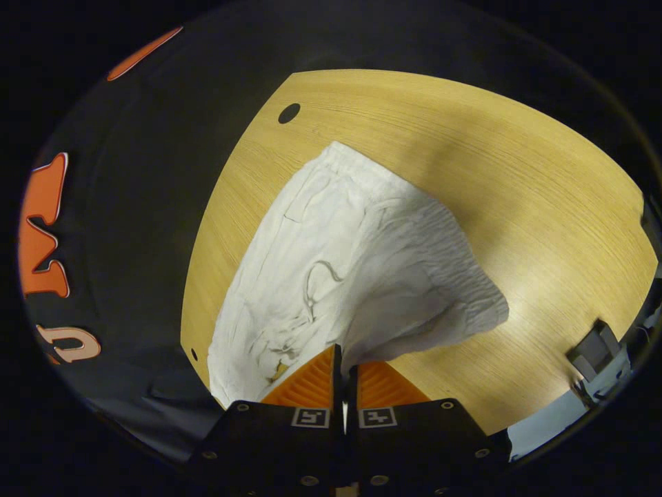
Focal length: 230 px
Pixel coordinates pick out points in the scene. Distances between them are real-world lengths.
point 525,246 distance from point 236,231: 0.43 meters
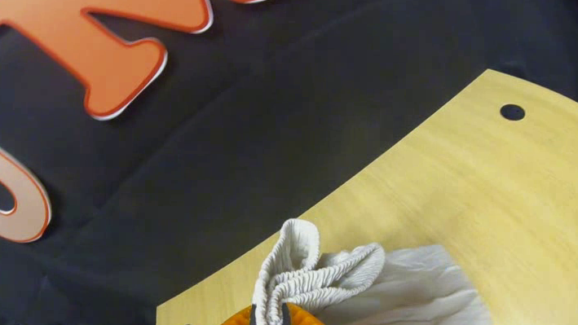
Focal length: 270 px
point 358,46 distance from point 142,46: 0.31 meters
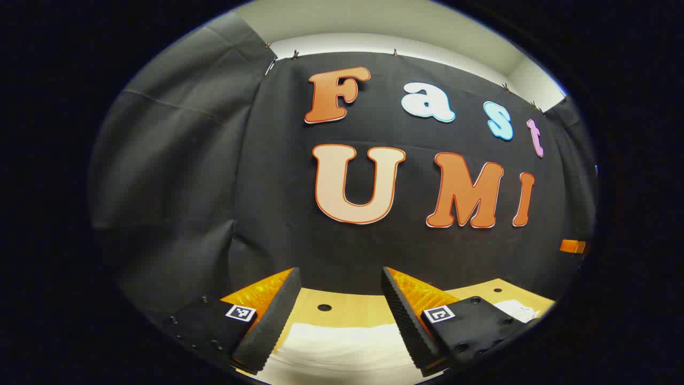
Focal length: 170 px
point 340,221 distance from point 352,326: 0.43 meters
